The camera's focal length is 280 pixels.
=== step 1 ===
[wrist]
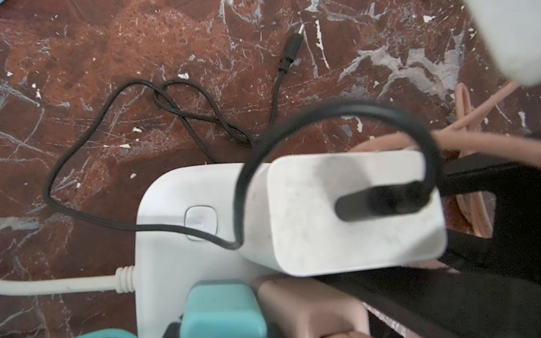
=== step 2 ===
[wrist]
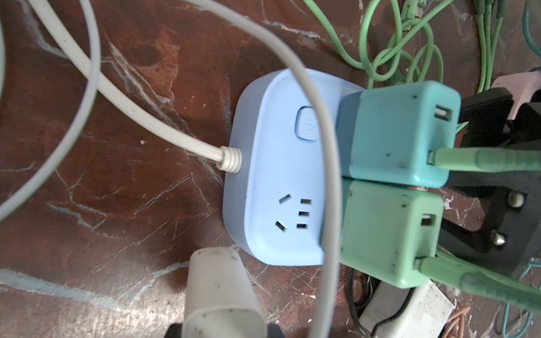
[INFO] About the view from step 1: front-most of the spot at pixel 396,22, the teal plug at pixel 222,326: teal plug at pixel 222,326
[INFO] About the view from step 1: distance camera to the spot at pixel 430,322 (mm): 80
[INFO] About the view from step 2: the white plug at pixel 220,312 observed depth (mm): 81
